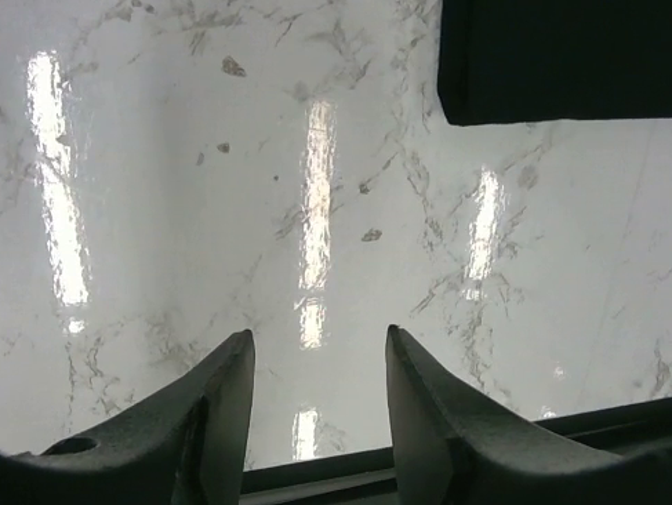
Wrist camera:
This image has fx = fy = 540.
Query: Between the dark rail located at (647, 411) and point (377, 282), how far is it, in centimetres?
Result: About 26.6 centimeters.
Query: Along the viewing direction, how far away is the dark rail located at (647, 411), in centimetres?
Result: 40.7 centimeters.
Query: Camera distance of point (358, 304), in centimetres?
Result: I'd say 29.0 centimeters.
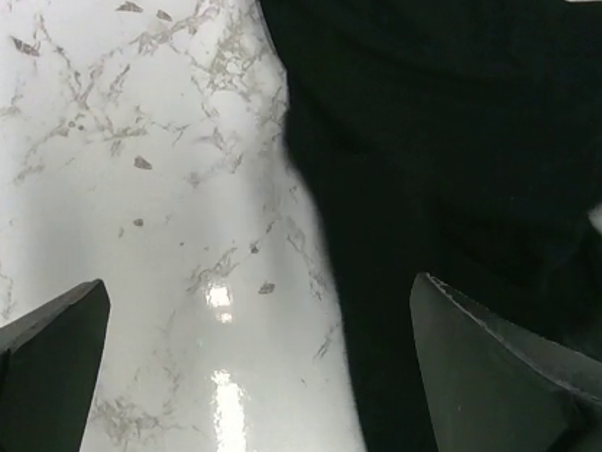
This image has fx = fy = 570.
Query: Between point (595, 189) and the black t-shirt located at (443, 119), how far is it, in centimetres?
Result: About 13.8 centimeters.
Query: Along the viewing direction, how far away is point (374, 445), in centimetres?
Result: 36.4 centimeters.
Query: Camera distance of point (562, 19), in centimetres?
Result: I'd say 45.6 centimeters.
